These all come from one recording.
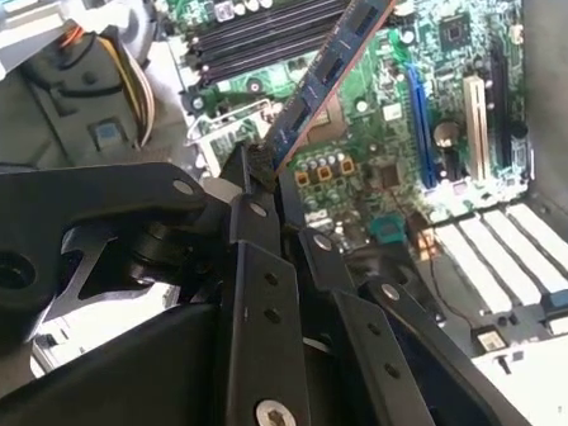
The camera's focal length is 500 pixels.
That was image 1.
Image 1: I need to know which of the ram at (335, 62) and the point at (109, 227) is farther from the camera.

ram at (335, 62)

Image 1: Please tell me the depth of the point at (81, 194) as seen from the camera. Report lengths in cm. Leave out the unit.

8.8

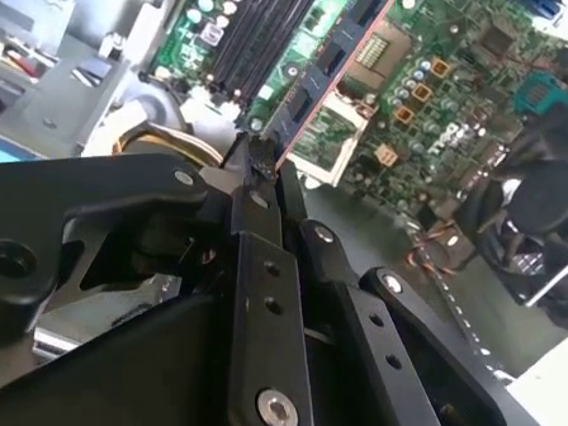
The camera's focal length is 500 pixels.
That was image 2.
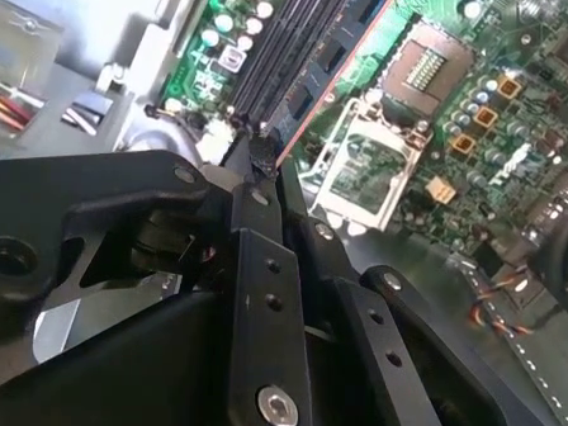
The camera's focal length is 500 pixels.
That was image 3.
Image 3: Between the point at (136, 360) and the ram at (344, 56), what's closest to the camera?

point at (136, 360)

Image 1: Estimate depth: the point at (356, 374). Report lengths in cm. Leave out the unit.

8.1

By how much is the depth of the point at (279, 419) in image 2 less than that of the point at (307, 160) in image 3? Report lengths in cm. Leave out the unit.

22.6

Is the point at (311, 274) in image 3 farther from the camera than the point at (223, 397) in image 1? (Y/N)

Y

